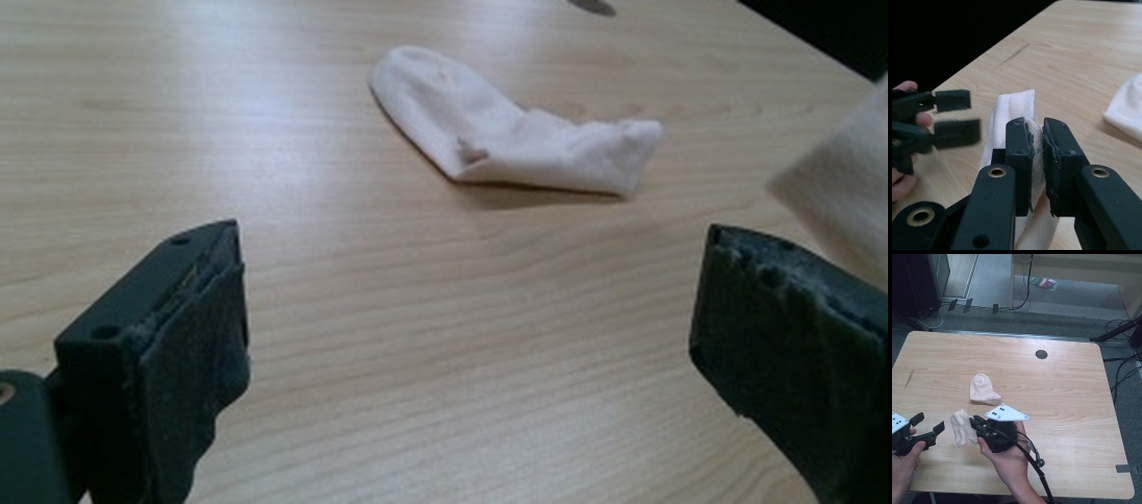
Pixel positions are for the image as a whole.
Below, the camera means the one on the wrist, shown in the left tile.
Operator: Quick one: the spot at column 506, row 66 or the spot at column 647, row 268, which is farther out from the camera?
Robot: The spot at column 506, row 66
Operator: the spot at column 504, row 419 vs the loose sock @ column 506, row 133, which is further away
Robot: The loose sock @ column 506, row 133
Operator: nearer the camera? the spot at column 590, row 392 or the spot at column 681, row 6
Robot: The spot at column 590, row 392
